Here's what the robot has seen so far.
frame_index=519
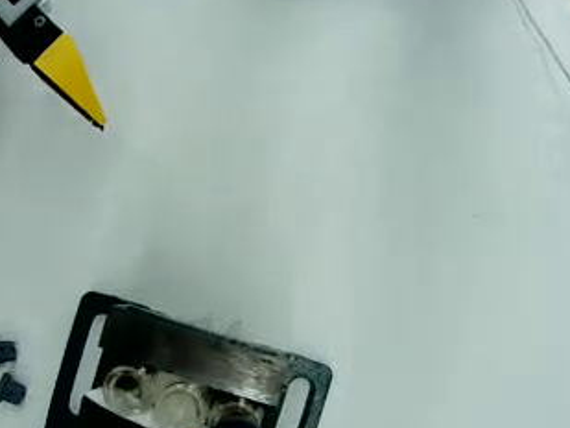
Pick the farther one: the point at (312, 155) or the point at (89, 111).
The point at (312, 155) lies farther out.
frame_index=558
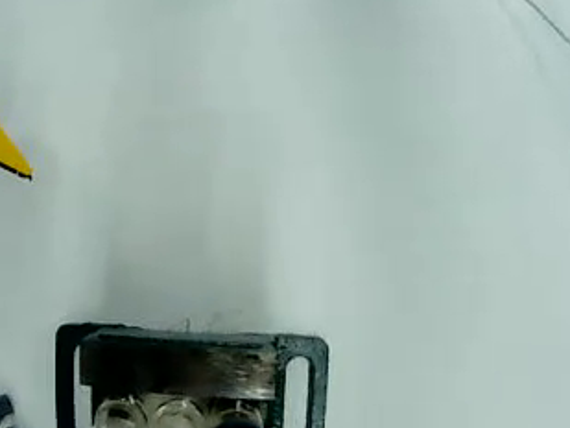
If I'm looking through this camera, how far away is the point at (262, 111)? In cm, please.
The depth is 21.4 cm.
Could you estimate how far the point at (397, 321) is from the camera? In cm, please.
The camera is 19.5 cm from the point at (397, 321).
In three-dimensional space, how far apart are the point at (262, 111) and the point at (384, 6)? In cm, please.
About 13.2 cm apart.
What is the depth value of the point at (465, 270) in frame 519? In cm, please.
I'd say 22.2 cm.
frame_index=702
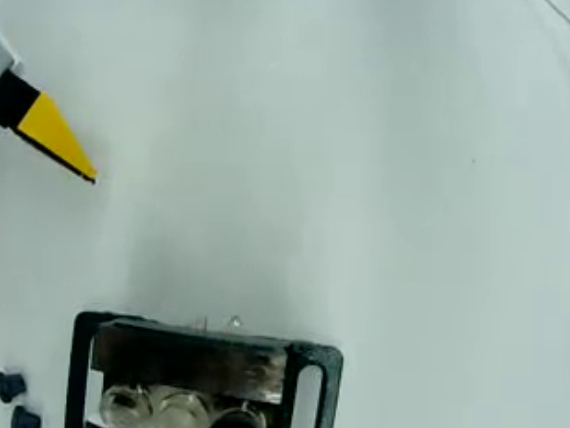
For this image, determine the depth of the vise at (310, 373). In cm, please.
That's 17.8 cm.
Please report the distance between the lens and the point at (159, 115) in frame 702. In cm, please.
Depth: 21.5 cm.
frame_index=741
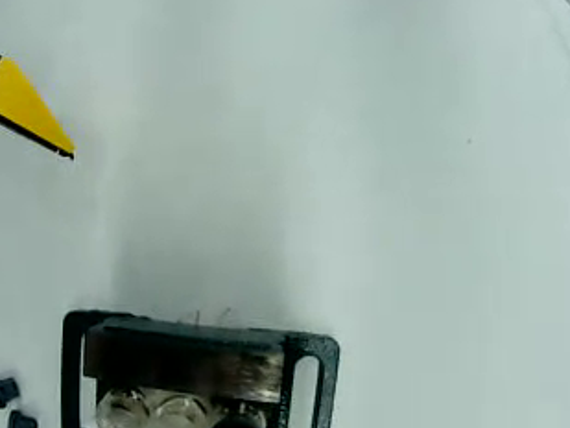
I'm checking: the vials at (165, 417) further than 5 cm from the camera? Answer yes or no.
Yes.
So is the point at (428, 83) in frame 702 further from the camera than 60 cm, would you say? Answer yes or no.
No.
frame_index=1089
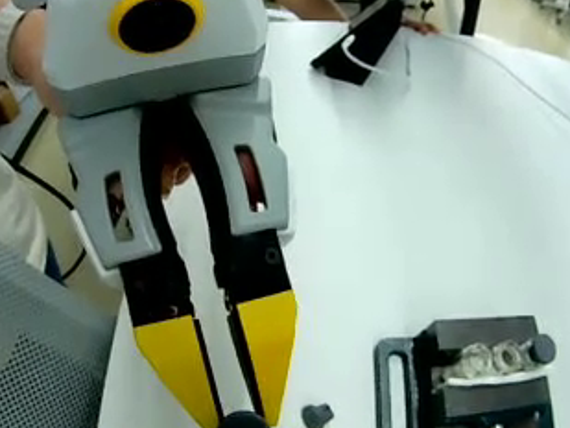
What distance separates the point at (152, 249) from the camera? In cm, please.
I'd say 12.7 cm.
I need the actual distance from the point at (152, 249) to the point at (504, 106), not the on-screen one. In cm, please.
Estimated: 49.2 cm.
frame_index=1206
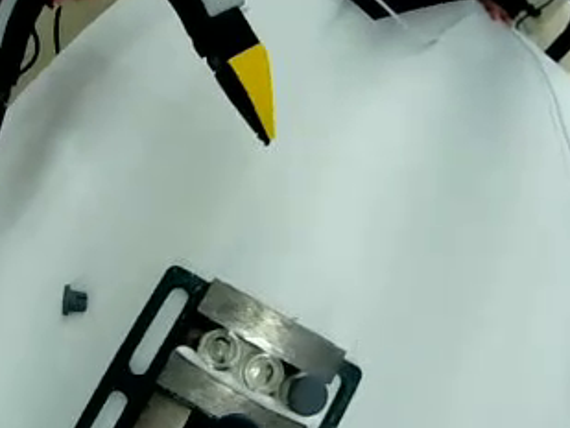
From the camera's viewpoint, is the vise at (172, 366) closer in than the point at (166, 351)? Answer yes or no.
Yes.
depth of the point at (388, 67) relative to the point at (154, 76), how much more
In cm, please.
6.1 cm.
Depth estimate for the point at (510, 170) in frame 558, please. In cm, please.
Estimated at 22.9 cm.
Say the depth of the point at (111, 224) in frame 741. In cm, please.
18.4 cm or so.
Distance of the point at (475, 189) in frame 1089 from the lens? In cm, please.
Approximately 35.0 cm.
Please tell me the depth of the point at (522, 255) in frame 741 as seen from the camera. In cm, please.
Roughly 19.9 cm.
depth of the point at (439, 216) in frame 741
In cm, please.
Its depth is about 19.8 cm.
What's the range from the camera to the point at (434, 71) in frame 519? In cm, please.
Maybe 27.0 cm.
